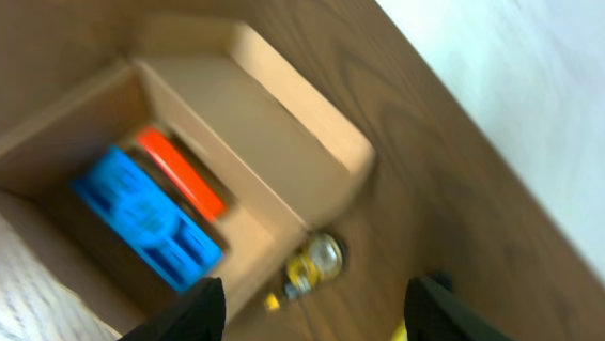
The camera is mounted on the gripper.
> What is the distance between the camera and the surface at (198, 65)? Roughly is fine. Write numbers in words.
thirteen inches
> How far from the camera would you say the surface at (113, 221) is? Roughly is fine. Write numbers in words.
twelve inches
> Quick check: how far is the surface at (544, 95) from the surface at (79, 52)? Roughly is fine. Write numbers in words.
twenty inches
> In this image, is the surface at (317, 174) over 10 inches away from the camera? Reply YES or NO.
YES
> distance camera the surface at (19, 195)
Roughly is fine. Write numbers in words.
eleven inches
